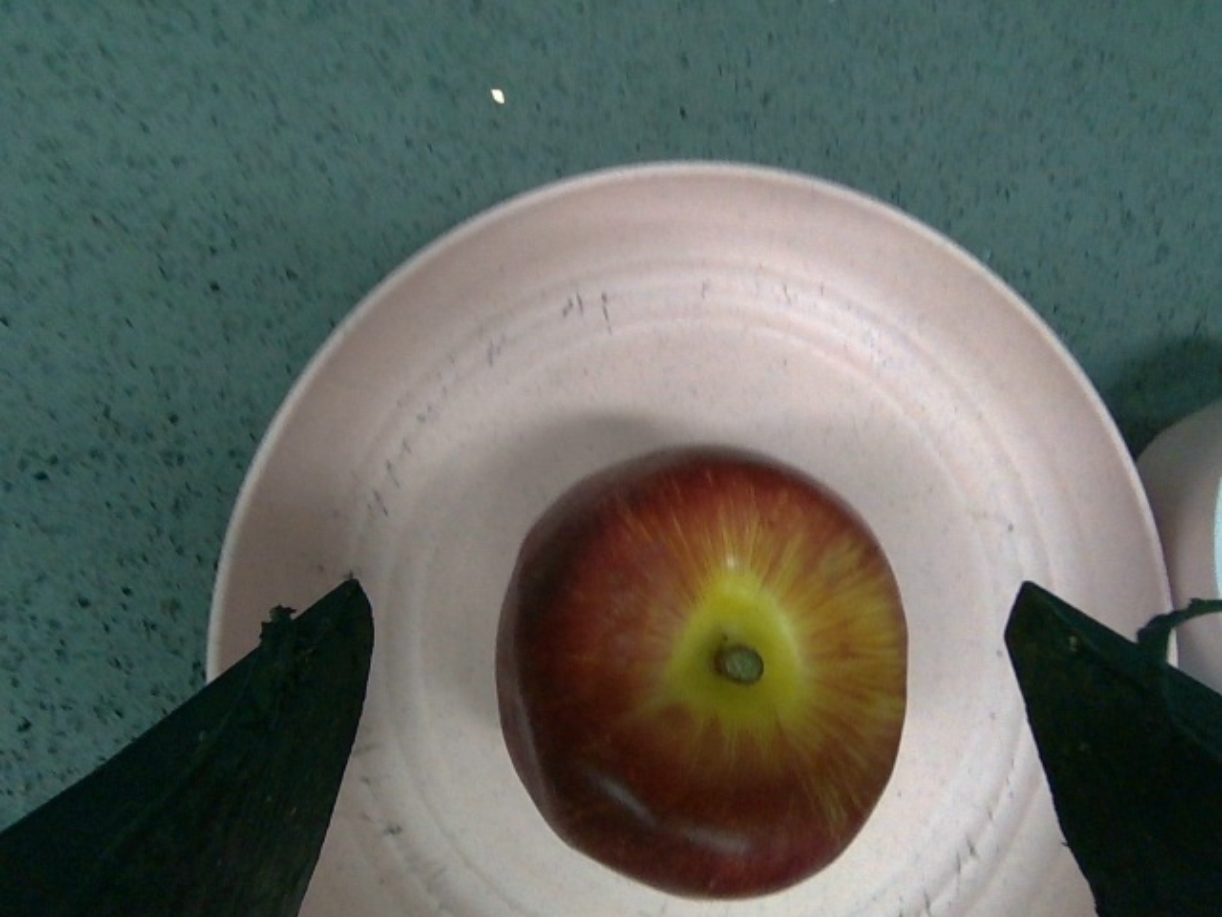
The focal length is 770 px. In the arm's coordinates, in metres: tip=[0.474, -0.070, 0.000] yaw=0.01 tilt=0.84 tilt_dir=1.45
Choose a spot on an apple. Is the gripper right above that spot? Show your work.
Apple: at (701, 635)
Going straight down, the gripper lands at: (655, 623)
Error right in the picture ~ 0.008 m
Error up in the picture ~ -0.002 m
Picture right, in the arm's axes = (cos(yaw), sin(yaw)) = (cos(0.01), sin(0.01)) = (1.000, 0.010)
Picture up, in the arm's axes = (-sin(yaw), cos(yaw)) = (-0.010, 1.000)
Move = error right * picture right + error up * picture up = 0.008 * (1.000, 0.010) + (-0.002) * (-0.010, 1.000) = (0.008, -0.002) m
New position = tip + move = (0.474, -0.070) + (0.008, -0.002) = (0.482, -0.072) m
Distance to move = sqrt(0.008**2 + (-0.002)**2) = 0.008 m
Lined up (within 0.02 m)? 0.008 < 0.02, so yes
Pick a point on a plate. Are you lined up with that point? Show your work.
Plate: at (621, 314)
Going straight down, the gripper lands at: (655, 623)
Error right in the picture ~ 0.004 m
Error up in the picture ~ 0.084 m
Picture right, in the arm's axes = (cos(yaw), sin(yaw)) = (cos(0.01), sin(0.01)) = (1.000, 0.010)
Picture up, in the arm's axes = (-sin(yaw), cos(yaw)) = (-0.010, 1.000)
Move = error right * picture right + error up * picture up = 0.004 * (1.000, 0.010) + 0.084 * (-0.010, 1.000) = (0.003, 0.084) m
New position = tip + move = (0.474, -0.070) + (0.003, 0.084) = (0.477, 0.014) m
Distance to move = sqrt(0.003**2 + 0.084**2) = 0.084 m
Lined up (within 0.02 m)? 0.084 >= 0.02, so no
